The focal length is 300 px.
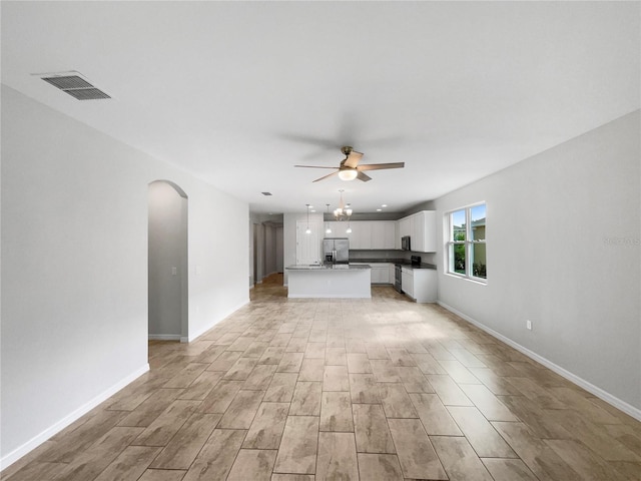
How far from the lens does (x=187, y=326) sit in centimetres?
462

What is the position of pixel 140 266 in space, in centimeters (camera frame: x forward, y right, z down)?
(348, -207, 29)

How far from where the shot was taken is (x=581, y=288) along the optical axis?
10.2 feet

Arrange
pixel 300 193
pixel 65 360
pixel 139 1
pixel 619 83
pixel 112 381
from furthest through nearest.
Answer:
pixel 300 193, pixel 112 381, pixel 65 360, pixel 619 83, pixel 139 1

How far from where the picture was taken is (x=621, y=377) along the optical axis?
2686mm

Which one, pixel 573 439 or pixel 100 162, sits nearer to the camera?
pixel 573 439

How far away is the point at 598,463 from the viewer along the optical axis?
2.02 meters

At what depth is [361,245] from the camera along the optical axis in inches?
416

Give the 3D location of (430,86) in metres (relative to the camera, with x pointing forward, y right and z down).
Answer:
(2.14, 0.78, -1.09)

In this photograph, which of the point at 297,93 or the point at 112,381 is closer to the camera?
the point at 297,93

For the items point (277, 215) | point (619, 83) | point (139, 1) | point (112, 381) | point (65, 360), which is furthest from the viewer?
point (277, 215)

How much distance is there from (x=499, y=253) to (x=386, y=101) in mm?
3440

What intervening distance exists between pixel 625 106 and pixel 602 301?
173 cm

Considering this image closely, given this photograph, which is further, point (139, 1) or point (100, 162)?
point (100, 162)

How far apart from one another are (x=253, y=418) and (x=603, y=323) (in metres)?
3.34

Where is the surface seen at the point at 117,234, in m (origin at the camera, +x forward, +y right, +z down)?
(3.11, -2.09, -0.06)

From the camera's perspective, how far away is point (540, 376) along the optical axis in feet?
10.9

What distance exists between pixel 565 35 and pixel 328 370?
3.46m

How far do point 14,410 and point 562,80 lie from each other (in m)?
4.41

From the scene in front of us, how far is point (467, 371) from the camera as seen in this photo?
137 inches

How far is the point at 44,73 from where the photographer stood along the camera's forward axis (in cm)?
191

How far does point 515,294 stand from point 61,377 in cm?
518

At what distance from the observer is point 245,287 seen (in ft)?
24.7
